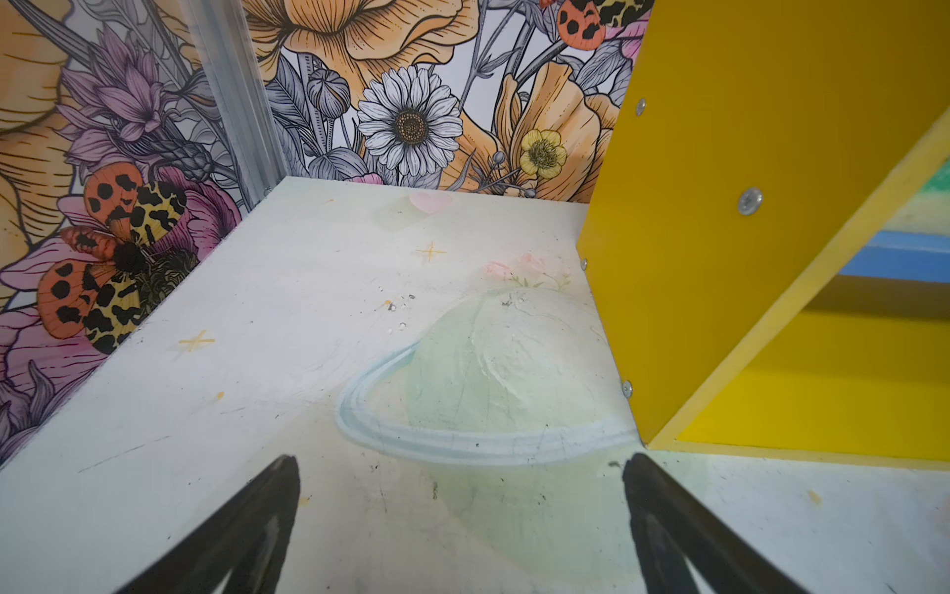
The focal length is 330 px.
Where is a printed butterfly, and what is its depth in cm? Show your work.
Pixel: (87, 293)
Endpoints: (78, 332), (140, 174)
Apparent size = sqrt((140 - 78)**2 + (332 - 174)**2) = 170 px
Physical size ~ 13.0 cm
Depth = focal length * physical size / apparent size = 330 * 13.0 / 170 = 25.2 cm
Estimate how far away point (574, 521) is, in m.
0.174
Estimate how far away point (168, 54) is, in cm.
30.8
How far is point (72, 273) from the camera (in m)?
0.244
